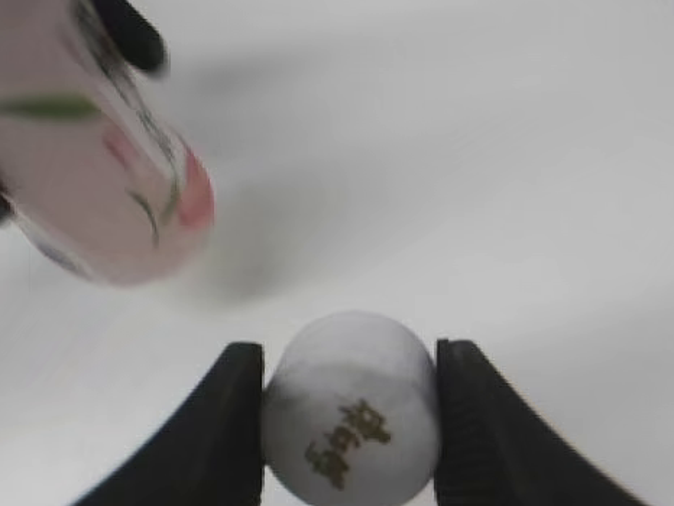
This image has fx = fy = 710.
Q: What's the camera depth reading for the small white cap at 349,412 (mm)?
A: 103
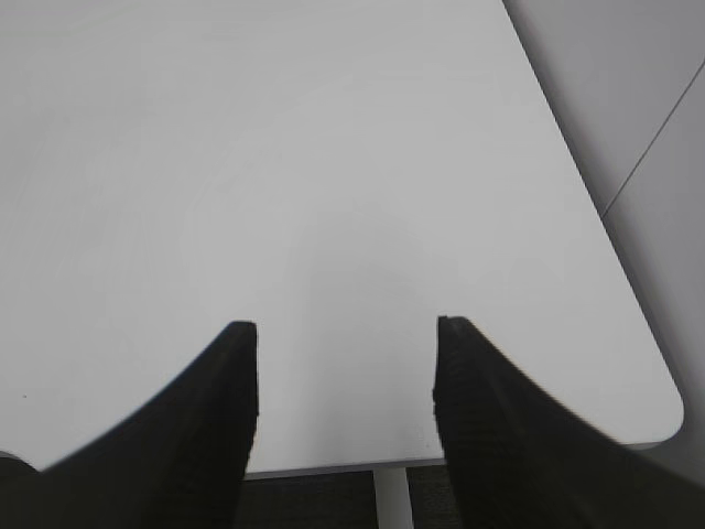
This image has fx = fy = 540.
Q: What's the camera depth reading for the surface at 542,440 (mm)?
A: 74
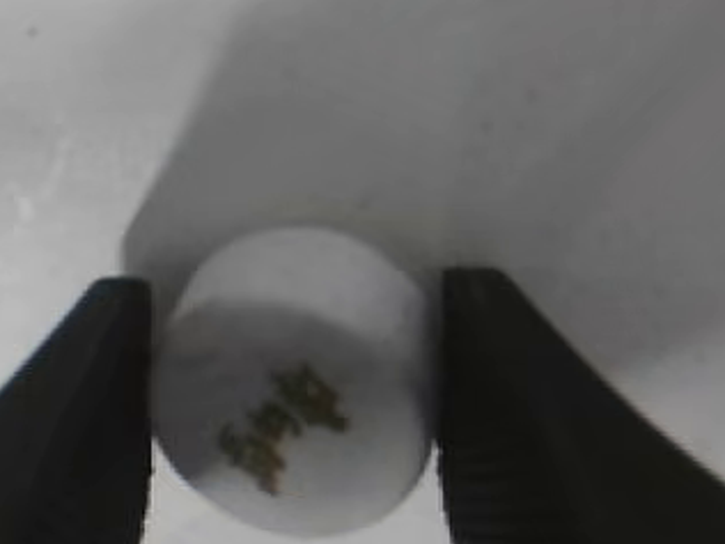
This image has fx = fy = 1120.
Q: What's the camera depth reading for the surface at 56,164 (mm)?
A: 119
